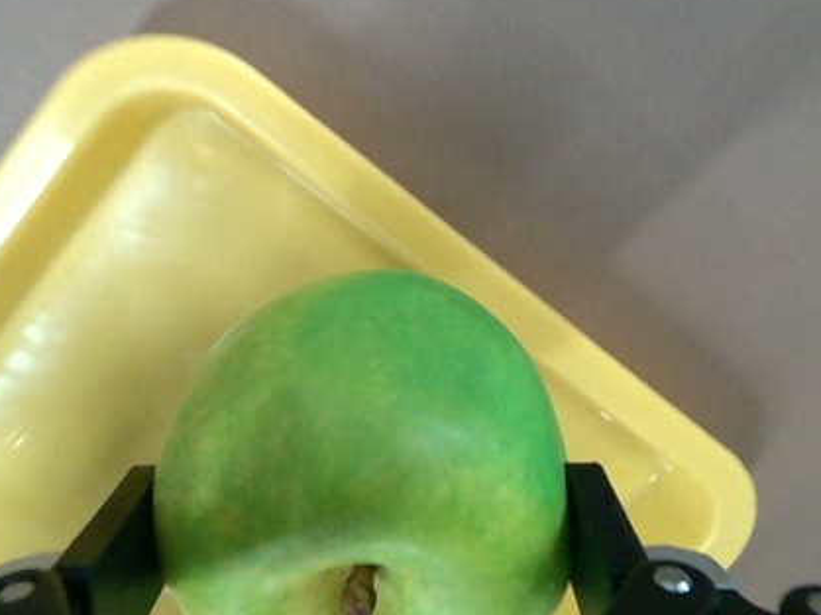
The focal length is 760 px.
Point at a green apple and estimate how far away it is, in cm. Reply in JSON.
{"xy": [358, 476], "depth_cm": 12.2}
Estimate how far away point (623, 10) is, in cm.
22.5
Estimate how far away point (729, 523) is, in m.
0.253
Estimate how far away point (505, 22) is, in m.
0.225
